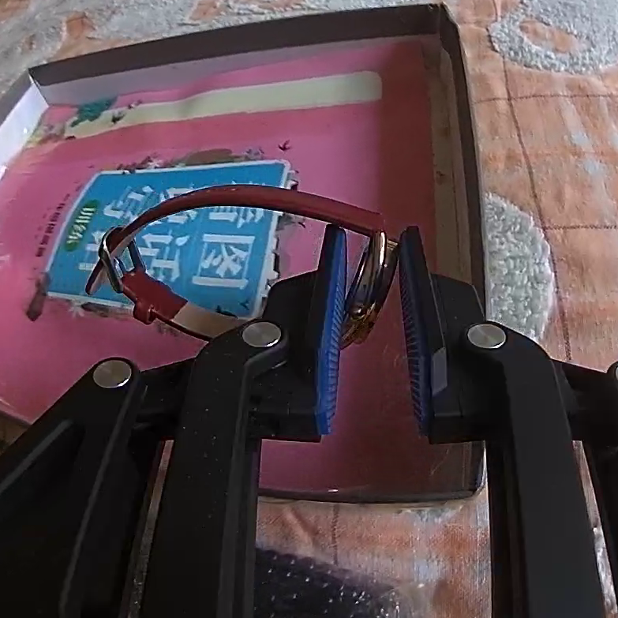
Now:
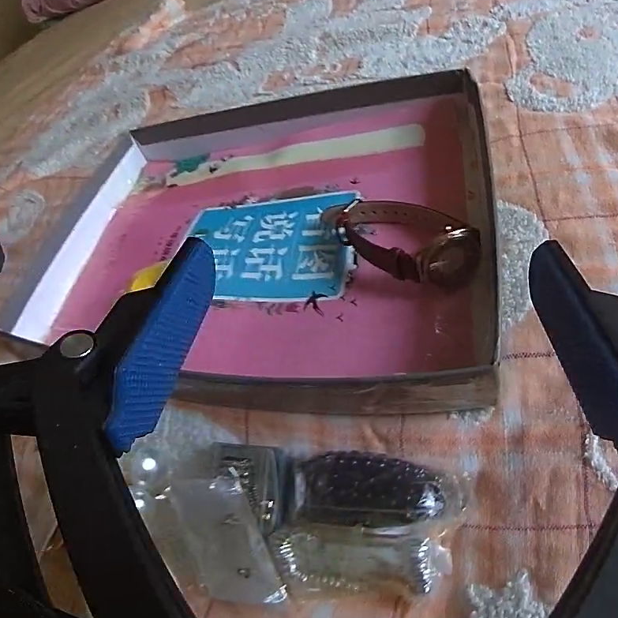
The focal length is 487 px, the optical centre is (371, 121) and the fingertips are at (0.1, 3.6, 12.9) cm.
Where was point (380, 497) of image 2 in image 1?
out of view
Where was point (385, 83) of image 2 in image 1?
[335, 15]
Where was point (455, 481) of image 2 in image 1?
[406, 594]
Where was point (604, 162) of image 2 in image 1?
out of view
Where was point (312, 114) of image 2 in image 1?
[241, 51]
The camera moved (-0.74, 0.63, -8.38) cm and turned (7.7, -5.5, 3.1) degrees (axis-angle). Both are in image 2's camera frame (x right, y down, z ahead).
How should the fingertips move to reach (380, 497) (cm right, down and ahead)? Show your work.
Match in image 1: out of view, so can't triangulate
Depth ≈ 13.9 cm
Right of the camera ≈ 0.3 cm
Down from the camera ≈ 13.8 cm
Offset = (right, down, depth) − fingertips = (0.3, 13.8, 13.9) − (0.1, 3.6, 12.9) = (0.2, 10.2, 1.0) cm
Between the fingers? no
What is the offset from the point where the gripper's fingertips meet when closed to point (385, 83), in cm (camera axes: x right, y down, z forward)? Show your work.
Match in image 1: (335, 15)
Lens distortion: small
With the camera's turn undone = (335, 15) rotated by (-7.7, 5.5, -3.1) degrees = (378, 83)
Disparity in x = 378 − 385 = -7 px, too small to triangulate
Depth ≈ 35.3 cm
Right of the camera = (x − centre x) × depth / focal length = (385 − 371) × 35.3 / 487 = 1.0 cm
Down from the camera = (y − centre y) × depth / focal length = (83 − 121) × 35.3 / 487 = -2.8 cm
Offset = (right, down, depth) − fingertips = (1.0, -2.8, 35.3) − (0.1, 3.6, 12.9) = (0.9, -6.4, 22.4) cm
Between the fingers? no
